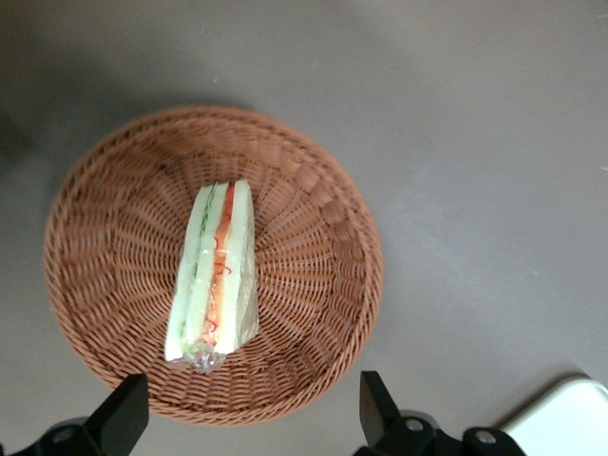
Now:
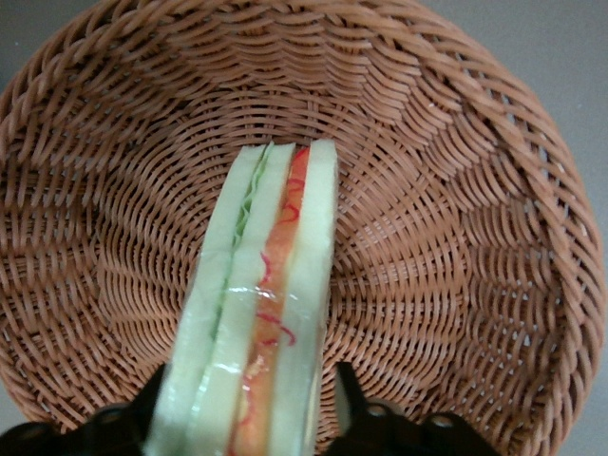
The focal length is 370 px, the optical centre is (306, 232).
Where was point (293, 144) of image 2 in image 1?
[227, 184]
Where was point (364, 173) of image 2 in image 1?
[266, 193]
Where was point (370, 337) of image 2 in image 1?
[283, 282]
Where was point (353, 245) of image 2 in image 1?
[266, 232]
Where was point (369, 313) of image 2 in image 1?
[280, 268]
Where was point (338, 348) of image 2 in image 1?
[267, 292]
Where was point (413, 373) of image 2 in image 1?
[311, 300]
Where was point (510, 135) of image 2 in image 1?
[321, 173]
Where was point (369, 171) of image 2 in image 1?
[268, 192]
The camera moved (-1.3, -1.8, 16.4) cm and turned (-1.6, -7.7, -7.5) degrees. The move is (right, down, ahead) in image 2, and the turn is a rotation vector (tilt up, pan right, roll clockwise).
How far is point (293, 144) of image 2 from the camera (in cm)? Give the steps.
In image 1: (227, 184)
Lens distortion: small
Corrected for the turn = (227, 184) rotated by (1.6, 7.7, 7.5) degrees = (285, 168)
Disparity in y = 168 - 144 = 24 px
Pixels from centre = 168 - 232 = -64 px
Depth = (focal length × move down - pixels from centre × move ahead) / disparity = (370 × (-1.8) - (-64) × 16.4) / 24 = (-666 - (-1049.6)) / 24 = 383.6 / 24 = 16.0 cm
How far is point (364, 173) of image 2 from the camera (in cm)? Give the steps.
In image 1: (266, 193)
Lens distortion: small
Corrected for the turn = (266, 193) rotated by (1.6, 7.7, 7.5) degrees = (322, 181)
Disparity in x = 322 - 364 = -42 px
Pixels from centre = 322 - 306 = 16 px
Depth = (focal length × move right - pixels from centre × move ahead) / disparity = (370 × (-1.3) - 16 × 16.4) / (-42) = (-481 - 262.4) / (-42) = -743.4 / (-42) = 17.7 cm
